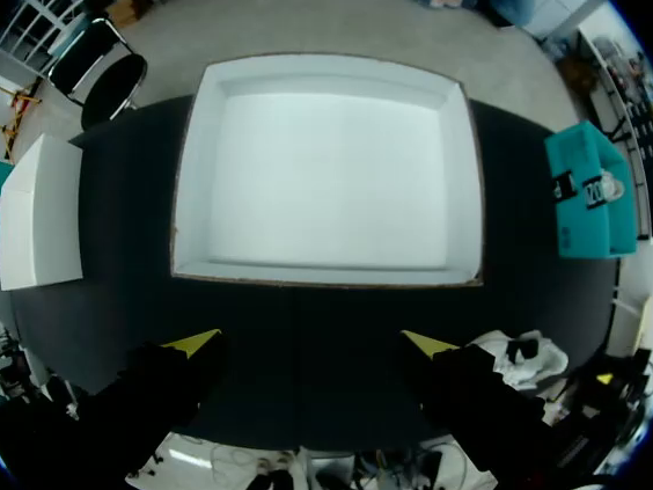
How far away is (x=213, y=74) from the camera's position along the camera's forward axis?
259mm

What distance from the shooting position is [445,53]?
0.589 m

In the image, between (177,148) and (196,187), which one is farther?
(177,148)

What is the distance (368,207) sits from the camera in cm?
35.1

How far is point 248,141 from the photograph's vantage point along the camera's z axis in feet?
1.120

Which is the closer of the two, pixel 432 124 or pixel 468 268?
pixel 468 268

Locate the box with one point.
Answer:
(329,275)

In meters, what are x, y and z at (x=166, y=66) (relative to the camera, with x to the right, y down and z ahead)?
(-0.560, -0.639, 0.552)

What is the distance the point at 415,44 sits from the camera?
58.9 cm

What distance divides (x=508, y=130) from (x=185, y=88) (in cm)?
89.0

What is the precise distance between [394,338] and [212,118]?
43.8 centimetres

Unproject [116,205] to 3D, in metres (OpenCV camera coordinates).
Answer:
(-0.393, -0.074, 0.330)

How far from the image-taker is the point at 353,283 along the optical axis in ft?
0.823

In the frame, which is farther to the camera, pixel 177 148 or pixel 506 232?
pixel 506 232

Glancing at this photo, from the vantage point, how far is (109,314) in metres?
0.329

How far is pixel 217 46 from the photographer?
0.560 m

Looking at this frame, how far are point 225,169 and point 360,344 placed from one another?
34.0 cm

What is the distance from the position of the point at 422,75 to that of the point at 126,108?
0.897m
